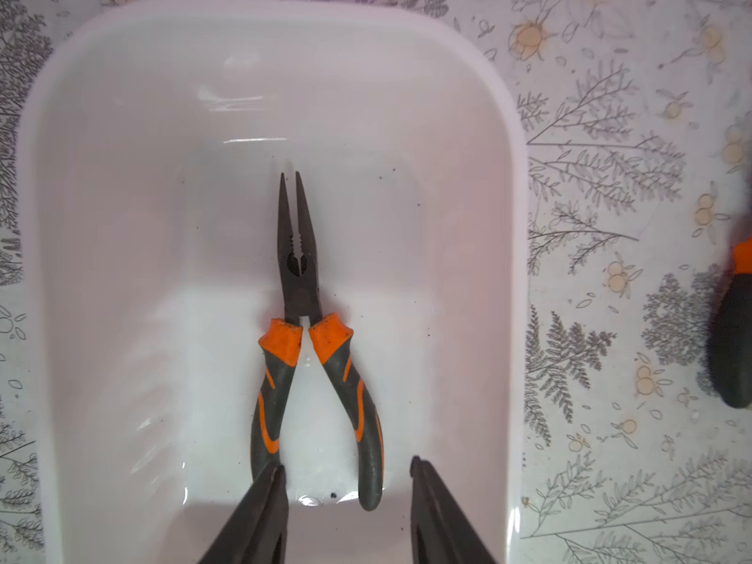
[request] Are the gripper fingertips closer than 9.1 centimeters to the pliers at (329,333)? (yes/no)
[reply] yes
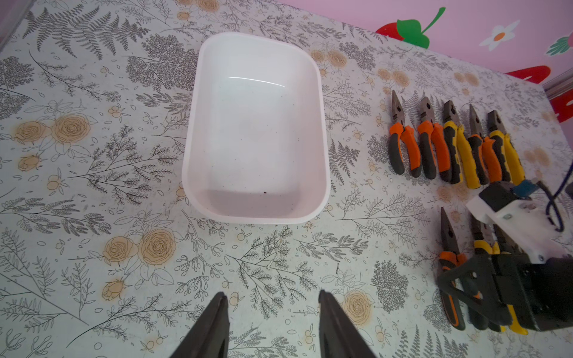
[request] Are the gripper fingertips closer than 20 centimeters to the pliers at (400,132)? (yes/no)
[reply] no
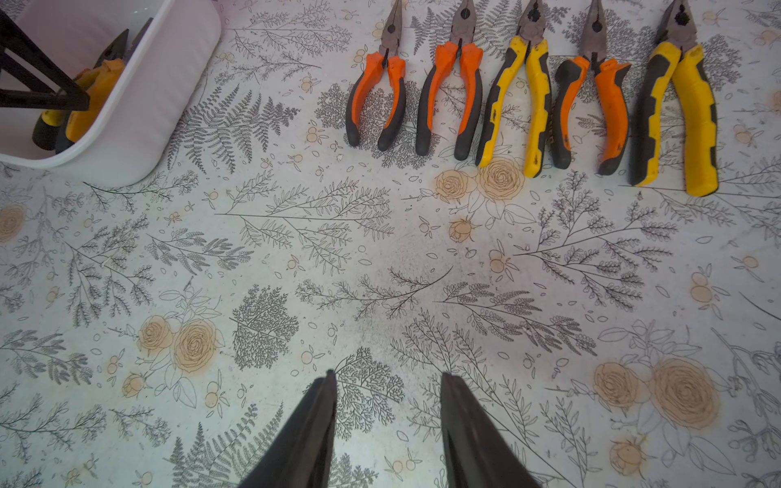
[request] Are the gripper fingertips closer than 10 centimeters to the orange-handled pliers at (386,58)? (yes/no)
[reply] no
